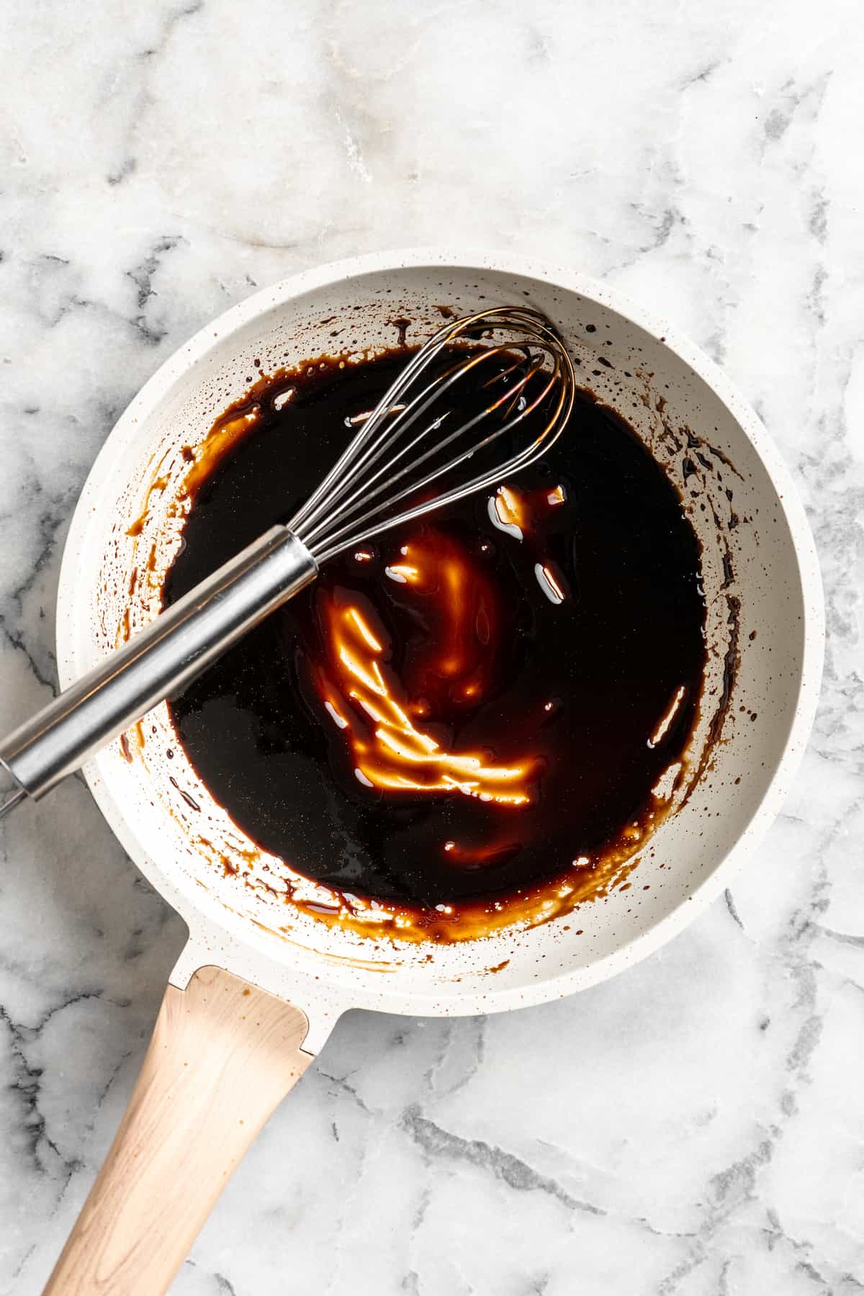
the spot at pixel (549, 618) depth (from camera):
50.6 centimeters.
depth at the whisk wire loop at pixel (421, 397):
50.1 centimeters.
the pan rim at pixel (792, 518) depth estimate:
46.7 centimeters.
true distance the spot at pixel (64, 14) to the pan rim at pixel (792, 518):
30.7 centimeters.
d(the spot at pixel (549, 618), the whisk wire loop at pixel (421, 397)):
8.7 centimeters.
